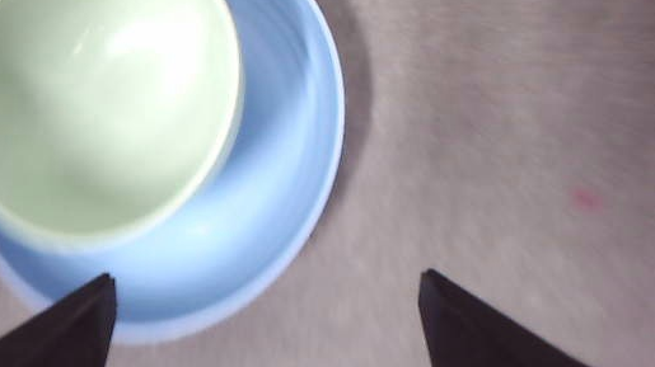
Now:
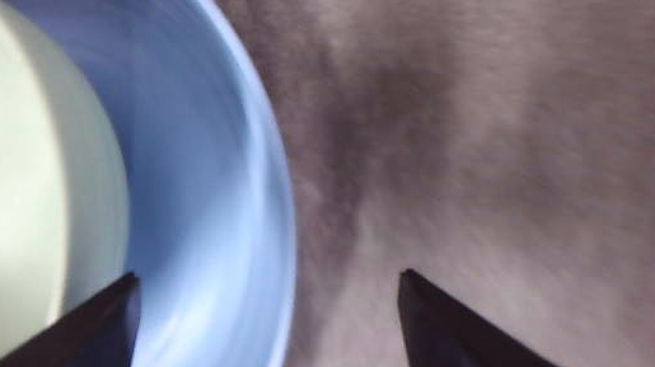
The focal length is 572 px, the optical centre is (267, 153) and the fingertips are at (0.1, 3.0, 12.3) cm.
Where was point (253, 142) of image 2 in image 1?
[312, 66]
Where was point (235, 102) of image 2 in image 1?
[300, 43]
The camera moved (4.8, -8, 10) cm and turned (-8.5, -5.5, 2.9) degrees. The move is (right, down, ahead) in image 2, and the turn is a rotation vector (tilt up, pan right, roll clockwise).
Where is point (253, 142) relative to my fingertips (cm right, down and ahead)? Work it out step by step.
Match in image 1: (312, 66)
Lens distortion: small
Without the rotation = (312, 66) rotated by (8.5, 5.5, -2.9) degrees = (364, -29)
Parallax in y = -29 - 142 = -171 px
Pixels from centre = -29 - 153 = -182 px
Depth = (focal length * move down - pixels from centre * move ahead) / parallax = (572 * (-8) - (-182) * 10) / (-171) = (-4576 - (-1820)) / (-171) = -2756 / (-171) = 16.1 cm
Right of the camera = (x - centre x) * depth / focal length = (253 - 267) * 16.1 / 572 = -0.4 cm
Down from the camera = (y - centre y) * depth / focal length = (142 - 153) * 16.1 / 572 = -0.3 cm
Offset = (right, down, depth) - fingertips = (-0.4, -0.3, 16.1) - (0.1, 3.0, 12.3) = (-0.5, -3.3, 3.8) cm
Between the fingers? no
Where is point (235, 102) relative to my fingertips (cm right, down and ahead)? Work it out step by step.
Match in image 1: (300, 43)
Lens distortion: small
Without the rotation = (300, 43) rotated by (8.5, 5.5, -2.9) degrees = (350, -53)
Parallax in y = -53 - 102 = -155 px
Pixels from centre = -53 - 153 = -206 px
Depth = (focal length * move down - pixels from centre * move ahead) / parallax = (572 * (-8) - (-206) * 10) / (-155) = (-4576 - (-2060)) / (-155) = -2516 / (-155) = 16.2 cm
Right of the camera = (x - centre x) * depth / focal length = (235 - 267) * 16.2 / 572 = -0.9 cm
Down from the camera = (y - centre y) * depth / focal length = (102 - 153) * 16.2 / 572 = -1.4 cm
Offset = (right, down, depth) - fingertips = (-0.9, -1.4, 16.2) - (0.1, 3.0, 12.3) = (-1.0, -4.4, 3.9) cm
Between the fingers? no
